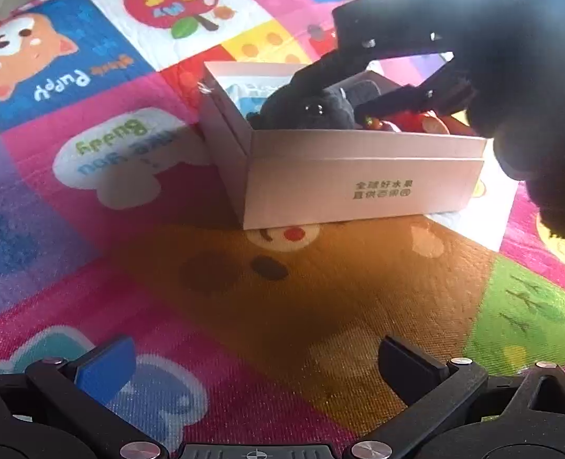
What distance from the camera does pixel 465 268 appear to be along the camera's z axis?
249mm

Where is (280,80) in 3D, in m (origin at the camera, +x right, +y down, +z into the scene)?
(0.000, -0.156, 0.390)

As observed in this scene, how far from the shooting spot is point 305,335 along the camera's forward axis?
0.190 meters

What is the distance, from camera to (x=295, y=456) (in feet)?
0.197

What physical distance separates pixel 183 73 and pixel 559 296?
431 mm

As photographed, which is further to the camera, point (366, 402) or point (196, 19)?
point (196, 19)

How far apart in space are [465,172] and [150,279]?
0.243 metres

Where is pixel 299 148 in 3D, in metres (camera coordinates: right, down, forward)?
(0.010, -0.048, 0.228)

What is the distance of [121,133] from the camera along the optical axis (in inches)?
13.60

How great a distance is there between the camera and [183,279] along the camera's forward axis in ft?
0.692

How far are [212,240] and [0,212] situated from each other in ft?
0.551

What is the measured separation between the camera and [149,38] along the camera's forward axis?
415 millimetres

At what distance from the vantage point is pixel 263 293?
0.210 metres

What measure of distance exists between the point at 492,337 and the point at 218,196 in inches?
8.18

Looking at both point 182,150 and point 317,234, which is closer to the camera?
point 317,234

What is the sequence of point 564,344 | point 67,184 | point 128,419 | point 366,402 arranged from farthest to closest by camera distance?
point 67,184 → point 564,344 → point 366,402 → point 128,419

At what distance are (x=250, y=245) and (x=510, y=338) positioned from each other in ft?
0.560

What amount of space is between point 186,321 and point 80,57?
341 millimetres

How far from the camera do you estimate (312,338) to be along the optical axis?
188mm

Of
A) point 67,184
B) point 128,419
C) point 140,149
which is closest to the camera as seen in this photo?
point 128,419

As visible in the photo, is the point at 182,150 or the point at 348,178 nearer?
the point at 348,178

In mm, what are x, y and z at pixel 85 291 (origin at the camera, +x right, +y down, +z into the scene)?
(-107, 33, 193)

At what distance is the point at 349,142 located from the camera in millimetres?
239
